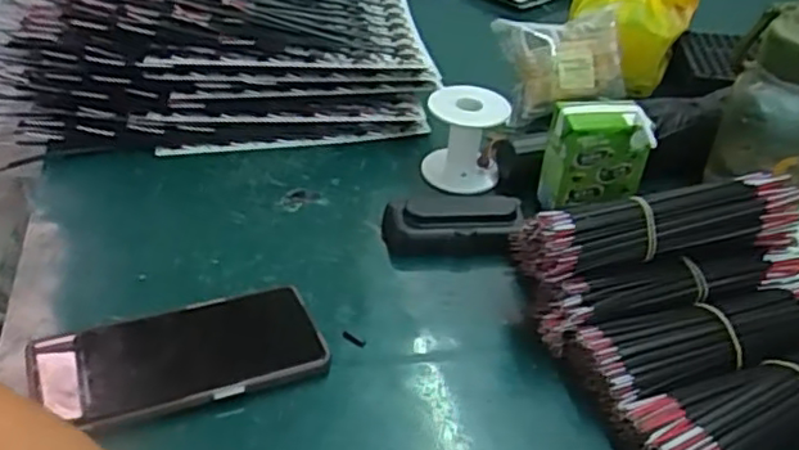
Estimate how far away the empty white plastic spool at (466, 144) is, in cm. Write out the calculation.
Edge pixels: (466, 84), (466, 194)
Real size parallel to the image plane: about 8.9 cm
Size in the image = 194 - 84 = 110 px
Focal length: about 770 px
Distance from the camera = focal length * real size / size in the image = 770 * 8.9 / 110 = 62.3 cm
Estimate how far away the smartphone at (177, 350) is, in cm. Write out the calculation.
Edge pixels: (30, 392), (317, 330)
Real size parallel to the image plane: about 17.5 cm
Size in the image = sqrt((317 - 30)^2 + (392 - 330)^2) = 294 px
Distance from the camera = focal length * real size / size in the image = 770 * 17.5 / 294 = 45.8 cm
